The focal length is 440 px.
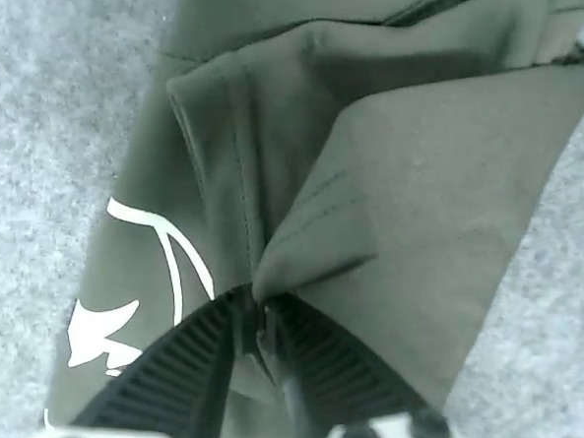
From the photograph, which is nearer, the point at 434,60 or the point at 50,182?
the point at 434,60

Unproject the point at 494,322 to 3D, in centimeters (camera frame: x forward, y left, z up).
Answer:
(15.6, -7.0, -3.6)

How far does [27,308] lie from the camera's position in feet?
0.554

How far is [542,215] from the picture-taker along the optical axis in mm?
146

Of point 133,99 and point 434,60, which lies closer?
point 434,60

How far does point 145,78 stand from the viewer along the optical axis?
145mm

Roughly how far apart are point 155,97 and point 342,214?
6.8 cm

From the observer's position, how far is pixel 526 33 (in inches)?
4.78

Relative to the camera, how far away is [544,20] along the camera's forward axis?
121mm

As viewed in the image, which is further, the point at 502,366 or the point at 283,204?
the point at 502,366

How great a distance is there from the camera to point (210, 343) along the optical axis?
0.104 meters

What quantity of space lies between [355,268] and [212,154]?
55mm

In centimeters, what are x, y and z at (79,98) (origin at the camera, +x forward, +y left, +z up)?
(14.9, 7.1, 4.0)

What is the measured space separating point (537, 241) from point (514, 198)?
2.6cm

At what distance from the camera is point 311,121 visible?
0.133 meters

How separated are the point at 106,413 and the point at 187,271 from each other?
2.63 inches

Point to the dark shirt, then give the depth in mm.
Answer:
(403, 180), 129 mm

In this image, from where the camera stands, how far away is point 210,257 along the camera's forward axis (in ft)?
0.471
